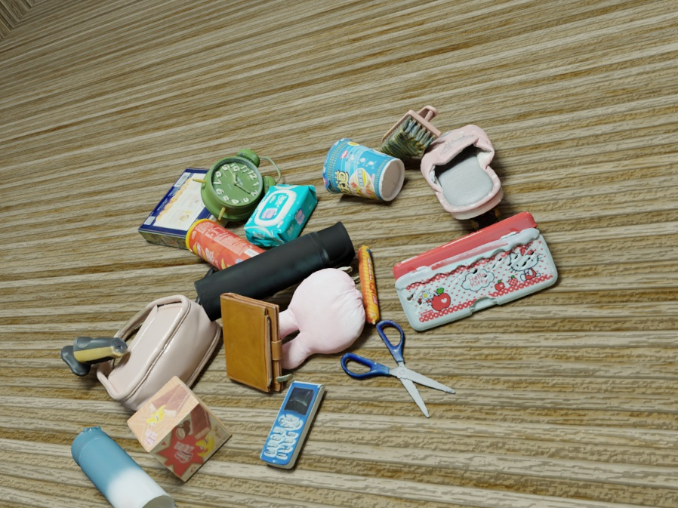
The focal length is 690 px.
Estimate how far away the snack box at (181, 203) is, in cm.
136.8
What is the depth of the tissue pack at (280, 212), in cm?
121.9
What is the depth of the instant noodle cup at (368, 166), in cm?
115.3
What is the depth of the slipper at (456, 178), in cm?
105.1
